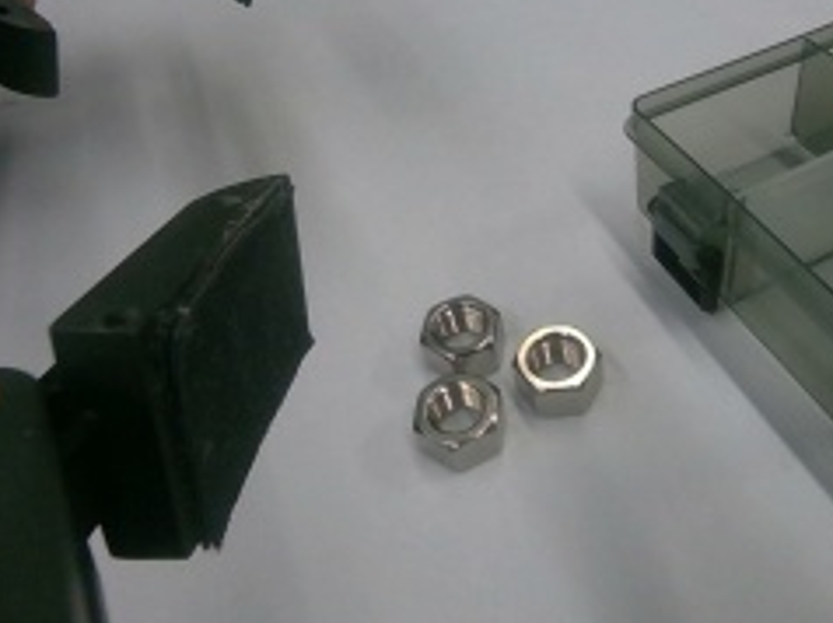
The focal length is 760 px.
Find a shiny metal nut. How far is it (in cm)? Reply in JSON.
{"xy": [456, 337], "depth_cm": 21.4}
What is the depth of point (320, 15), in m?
0.38
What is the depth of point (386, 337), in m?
0.22
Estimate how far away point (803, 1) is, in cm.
32.9
